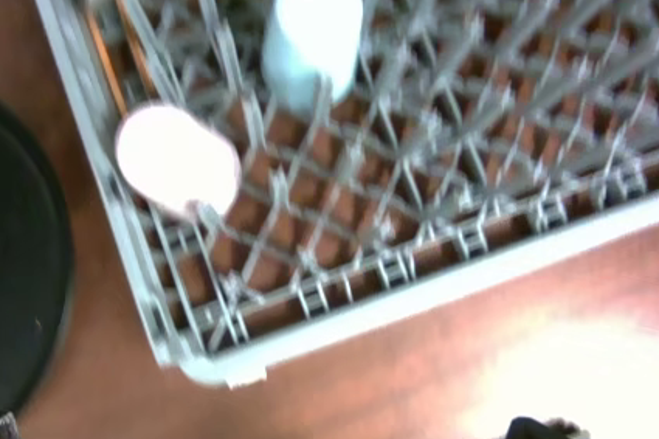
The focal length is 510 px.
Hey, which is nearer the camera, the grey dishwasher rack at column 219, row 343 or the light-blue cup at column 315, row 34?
the light-blue cup

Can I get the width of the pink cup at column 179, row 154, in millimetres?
60 millimetres

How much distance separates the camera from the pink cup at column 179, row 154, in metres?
0.321 metres

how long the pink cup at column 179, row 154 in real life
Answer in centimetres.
10.0 centimetres

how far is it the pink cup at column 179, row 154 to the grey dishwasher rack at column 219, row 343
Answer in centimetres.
15.6 centimetres

